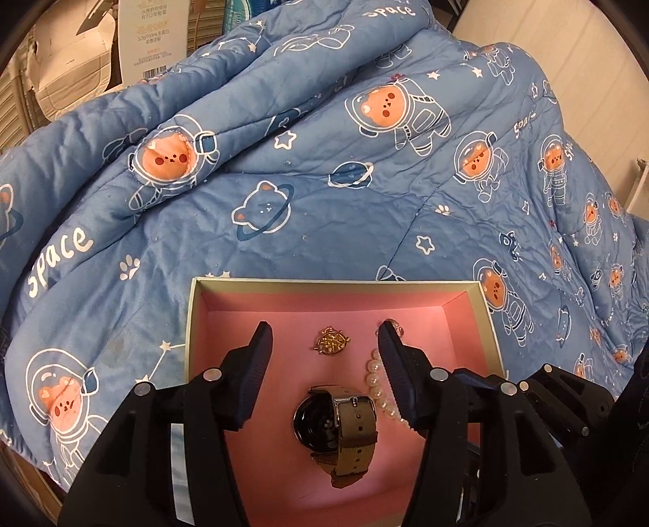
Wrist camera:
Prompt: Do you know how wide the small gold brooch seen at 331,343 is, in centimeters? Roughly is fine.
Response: 2

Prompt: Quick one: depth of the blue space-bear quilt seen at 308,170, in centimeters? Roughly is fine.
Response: 23

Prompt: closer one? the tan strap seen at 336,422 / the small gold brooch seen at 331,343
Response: tan strap

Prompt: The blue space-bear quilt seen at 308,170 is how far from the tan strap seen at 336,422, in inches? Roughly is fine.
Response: 8

